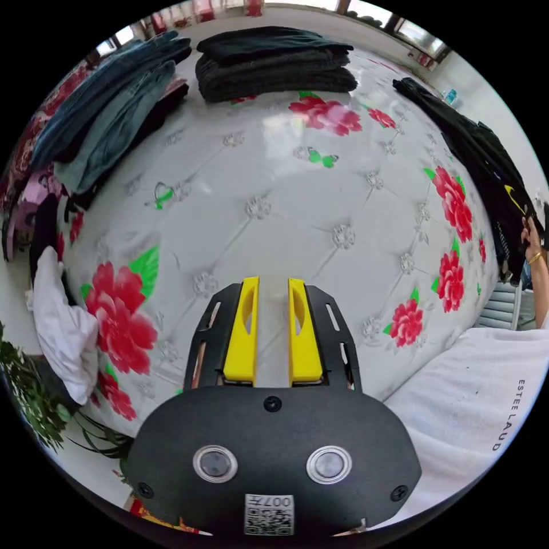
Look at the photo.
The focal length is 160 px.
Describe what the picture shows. A black gripper with yellow-lined jaws reaches over a pale surface printed with red flowers, with folded dark clothes around its edges and part of a person's arm on the right.
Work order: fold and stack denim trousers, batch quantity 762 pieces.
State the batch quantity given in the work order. 762 pieces
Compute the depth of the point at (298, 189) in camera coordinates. 221 mm
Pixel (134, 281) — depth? 205 mm
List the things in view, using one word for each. Gripper, tablecloth, clothes, flowers, plant, hand, windows
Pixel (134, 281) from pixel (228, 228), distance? 186 mm
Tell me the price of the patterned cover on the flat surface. I can't tell its price from the photo.
